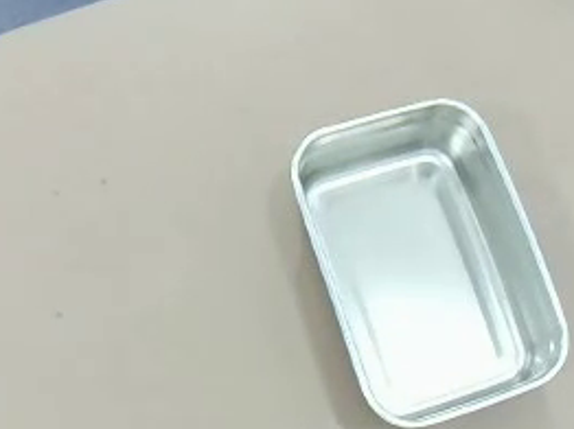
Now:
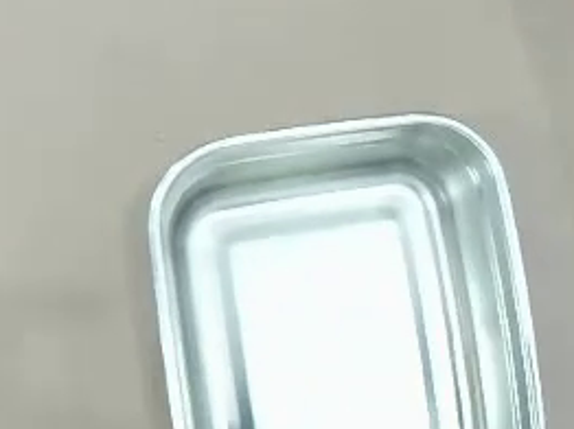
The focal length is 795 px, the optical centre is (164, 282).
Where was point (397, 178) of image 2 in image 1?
[423, 151]
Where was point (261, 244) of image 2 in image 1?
[349, 203]
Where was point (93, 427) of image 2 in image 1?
[264, 330]
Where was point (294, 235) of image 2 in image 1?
[368, 195]
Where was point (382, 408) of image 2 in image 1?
[443, 290]
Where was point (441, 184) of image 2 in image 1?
[450, 150]
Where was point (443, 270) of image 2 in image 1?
[462, 202]
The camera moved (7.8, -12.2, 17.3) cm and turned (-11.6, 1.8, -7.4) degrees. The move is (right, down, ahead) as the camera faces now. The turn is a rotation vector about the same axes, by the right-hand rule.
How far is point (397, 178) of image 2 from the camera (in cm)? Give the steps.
In image 1: (423, 151)
Lens distortion: too large to triangulate
Depth by eye ≈ 31.6 cm
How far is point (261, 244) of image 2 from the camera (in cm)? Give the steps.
In image 1: (349, 203)
Lens distortion: small
Corrected for the turn = (349, 203) rotated by (11.6, -1.8, 7.4) degrees = (349, 61)
Parallax in y = 61 - 244 = -183 px
Pixels from centre = 61 - 282 = -221 px
Depth = (focal length × move down - pixels from centre × move ahead) / parallax = (795 × (-12.2) - (-221) × 17.3) / (-183) = (-9699 - (-3823.3)) / (-183) = -5875.7 / (-183) = 32.1 cm
